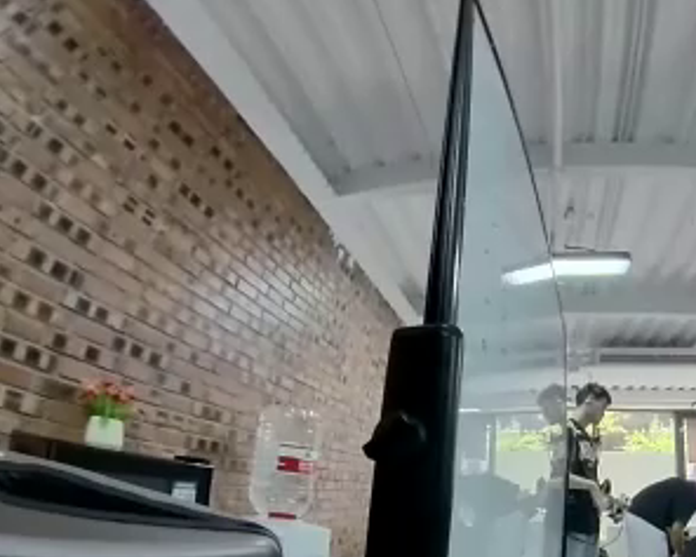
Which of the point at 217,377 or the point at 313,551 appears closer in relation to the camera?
the point at 313,551

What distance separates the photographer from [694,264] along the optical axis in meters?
1.817

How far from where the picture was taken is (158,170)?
1.123 meters

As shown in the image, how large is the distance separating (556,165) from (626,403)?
127.18 inches

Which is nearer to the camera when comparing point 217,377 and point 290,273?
point 217,377

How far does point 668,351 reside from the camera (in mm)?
2533

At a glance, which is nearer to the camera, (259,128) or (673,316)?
(259,128)

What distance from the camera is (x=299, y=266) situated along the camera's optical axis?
5.581 feet

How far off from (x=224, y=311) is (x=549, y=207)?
1823 mm

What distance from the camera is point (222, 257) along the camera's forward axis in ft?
4.301

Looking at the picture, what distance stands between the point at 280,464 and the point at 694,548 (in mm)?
2265

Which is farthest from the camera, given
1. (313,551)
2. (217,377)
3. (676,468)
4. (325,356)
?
(676,468)

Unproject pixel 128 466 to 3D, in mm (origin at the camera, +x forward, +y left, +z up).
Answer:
(583, 432, -313)

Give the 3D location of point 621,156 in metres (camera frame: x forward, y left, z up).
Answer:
(1.407, -1.222, 0.672)

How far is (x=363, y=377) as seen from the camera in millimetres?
2094

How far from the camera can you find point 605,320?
8.651ft

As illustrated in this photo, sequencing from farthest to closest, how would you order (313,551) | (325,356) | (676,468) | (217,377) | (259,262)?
(676,468) > (325,356) > (259,262) > (217,377) > (313,551)

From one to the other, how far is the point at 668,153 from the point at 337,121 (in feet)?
5.275

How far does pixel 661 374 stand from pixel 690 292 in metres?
1.275

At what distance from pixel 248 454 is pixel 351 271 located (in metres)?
1.191

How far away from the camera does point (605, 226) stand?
1.908m

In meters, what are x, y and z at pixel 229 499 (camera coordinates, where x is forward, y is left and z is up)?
(1.101, 0.460, -0.735)

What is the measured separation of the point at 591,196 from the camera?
1773 mm
